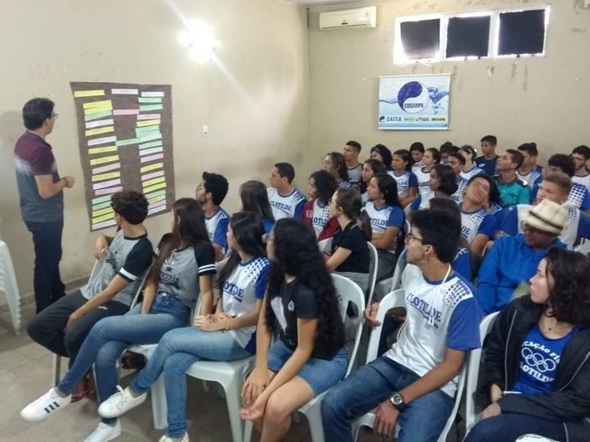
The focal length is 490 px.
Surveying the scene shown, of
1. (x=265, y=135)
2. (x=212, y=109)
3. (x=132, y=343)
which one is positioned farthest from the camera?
(x=265, y=135)

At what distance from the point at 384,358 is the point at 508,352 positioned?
1.42ft

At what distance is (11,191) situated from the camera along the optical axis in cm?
335

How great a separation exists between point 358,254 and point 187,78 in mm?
3041

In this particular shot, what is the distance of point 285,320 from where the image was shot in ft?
6.20

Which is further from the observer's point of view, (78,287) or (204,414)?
(78,287)

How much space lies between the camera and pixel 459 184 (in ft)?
14.1

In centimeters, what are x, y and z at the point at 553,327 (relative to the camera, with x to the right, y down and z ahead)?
(82, 34, 158)

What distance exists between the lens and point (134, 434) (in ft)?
7.06

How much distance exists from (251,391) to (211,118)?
12.6ft

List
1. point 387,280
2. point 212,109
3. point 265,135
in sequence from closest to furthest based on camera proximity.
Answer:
point 387,280 → point 212,109 → point 265,135

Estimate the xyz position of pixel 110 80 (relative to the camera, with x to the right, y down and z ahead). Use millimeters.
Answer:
(-1496, -1139, 3996)

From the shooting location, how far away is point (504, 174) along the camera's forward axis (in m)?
4.13

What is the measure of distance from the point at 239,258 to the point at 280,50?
467 centimetres

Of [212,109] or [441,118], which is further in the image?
[441,118]

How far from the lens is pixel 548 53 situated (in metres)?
5.59

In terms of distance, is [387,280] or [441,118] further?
[441,118]

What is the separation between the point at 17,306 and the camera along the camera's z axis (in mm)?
3020

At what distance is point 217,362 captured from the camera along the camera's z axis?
2.00 meters

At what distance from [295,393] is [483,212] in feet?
6.02

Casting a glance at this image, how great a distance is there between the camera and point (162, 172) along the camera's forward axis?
4594mm

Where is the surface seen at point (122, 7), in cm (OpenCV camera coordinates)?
(-141, -174, 402)

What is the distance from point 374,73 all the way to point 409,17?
0.78 metres
